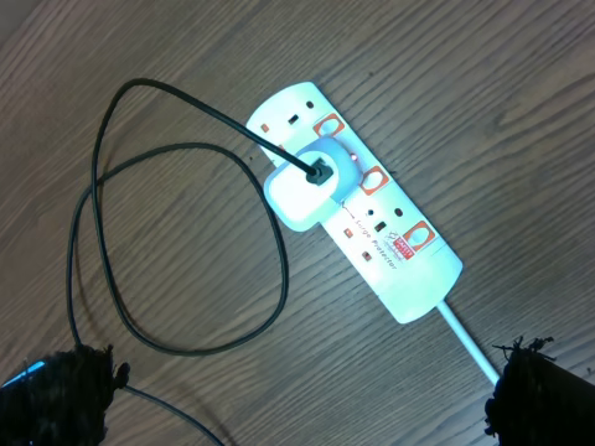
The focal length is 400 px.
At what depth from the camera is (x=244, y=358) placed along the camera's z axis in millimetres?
366

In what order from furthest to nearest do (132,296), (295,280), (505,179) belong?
(132,296) > (295,280) > (505,179)

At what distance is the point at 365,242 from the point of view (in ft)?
1.001

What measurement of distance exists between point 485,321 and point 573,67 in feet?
0.653

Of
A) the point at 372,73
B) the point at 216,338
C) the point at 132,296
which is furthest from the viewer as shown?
the point at 132,296

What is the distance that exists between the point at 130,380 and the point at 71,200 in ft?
0.629

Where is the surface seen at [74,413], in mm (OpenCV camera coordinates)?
(-45, 38, 82)

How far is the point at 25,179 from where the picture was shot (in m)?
0.430

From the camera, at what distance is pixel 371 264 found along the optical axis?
0.305m

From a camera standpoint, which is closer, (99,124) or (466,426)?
(466,426)

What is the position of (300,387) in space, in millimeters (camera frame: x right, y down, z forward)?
(3, 144, 352)

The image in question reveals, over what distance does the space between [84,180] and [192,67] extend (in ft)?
0.521

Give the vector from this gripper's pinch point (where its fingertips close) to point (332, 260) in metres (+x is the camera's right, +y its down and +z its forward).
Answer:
(0.027, -0.003, 0.245)

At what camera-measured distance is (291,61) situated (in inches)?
13.50

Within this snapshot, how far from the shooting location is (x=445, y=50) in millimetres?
308

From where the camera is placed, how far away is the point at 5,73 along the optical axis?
43.2cm

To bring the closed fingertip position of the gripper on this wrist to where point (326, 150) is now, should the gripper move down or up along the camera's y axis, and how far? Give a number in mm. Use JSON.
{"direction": "up", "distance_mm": 85}

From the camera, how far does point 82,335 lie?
1.366 feet

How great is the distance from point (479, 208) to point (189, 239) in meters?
0.253

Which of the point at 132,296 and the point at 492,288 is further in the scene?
the point at 132,296

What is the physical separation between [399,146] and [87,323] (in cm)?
35.1

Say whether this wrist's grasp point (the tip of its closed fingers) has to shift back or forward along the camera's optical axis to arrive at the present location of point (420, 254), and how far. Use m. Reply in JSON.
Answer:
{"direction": "forward", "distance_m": 0.199}

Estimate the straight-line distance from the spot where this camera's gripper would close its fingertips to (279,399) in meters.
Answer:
0.291

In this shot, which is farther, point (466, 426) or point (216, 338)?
point (216, 338)

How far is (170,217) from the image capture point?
0.383 m

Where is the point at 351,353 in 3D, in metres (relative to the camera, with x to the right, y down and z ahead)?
(0.046, 0.110, 0.338)

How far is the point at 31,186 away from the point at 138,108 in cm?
15.1
